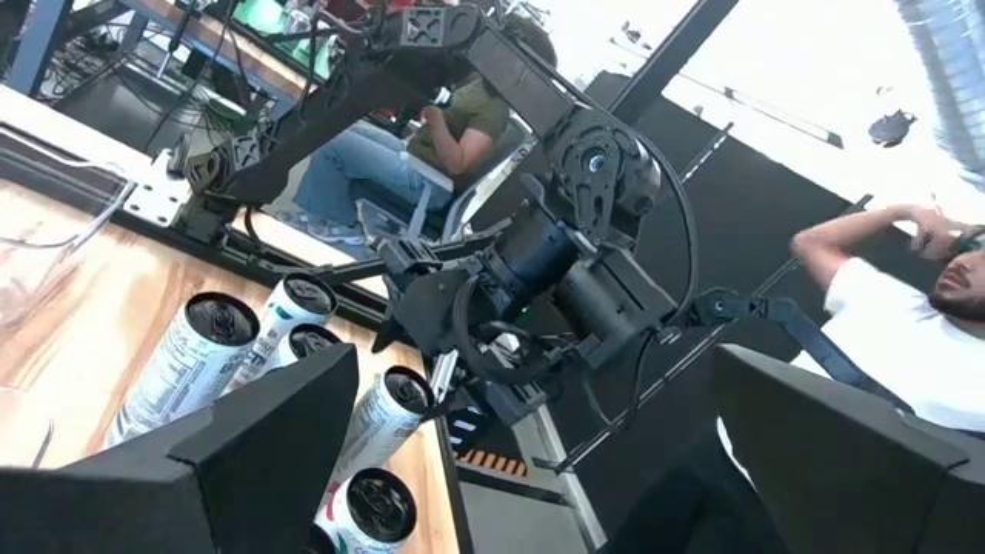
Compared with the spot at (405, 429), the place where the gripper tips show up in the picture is higher.
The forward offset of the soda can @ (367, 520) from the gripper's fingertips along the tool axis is 15.2 centimetres.
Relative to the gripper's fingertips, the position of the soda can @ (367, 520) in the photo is lower.
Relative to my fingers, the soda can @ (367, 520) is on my left.
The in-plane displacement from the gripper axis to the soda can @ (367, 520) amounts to 9.4 centimetres to the left and 20.0 centimetres down.
